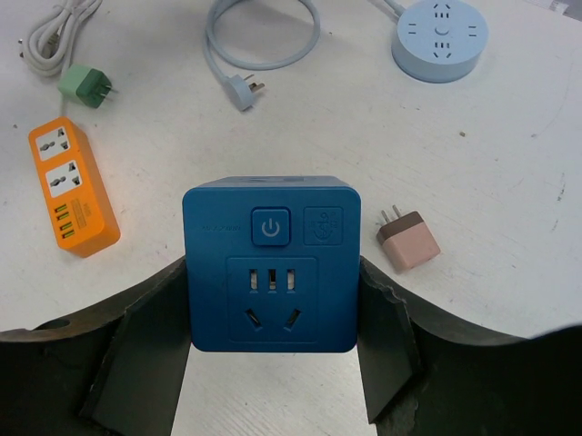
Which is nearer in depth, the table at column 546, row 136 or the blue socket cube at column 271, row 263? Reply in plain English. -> Looks like the blue socket cube.
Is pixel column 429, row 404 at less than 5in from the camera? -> Yes
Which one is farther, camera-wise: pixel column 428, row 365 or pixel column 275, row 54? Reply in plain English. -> Pixel column 275, row 54 is deeper.
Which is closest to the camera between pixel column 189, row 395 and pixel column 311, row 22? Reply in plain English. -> Pixel column 189, row 395, I think.
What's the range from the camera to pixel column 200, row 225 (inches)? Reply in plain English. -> Roughly 4.6in.
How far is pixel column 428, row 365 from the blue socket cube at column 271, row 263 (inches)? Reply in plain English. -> roughly 2.4in
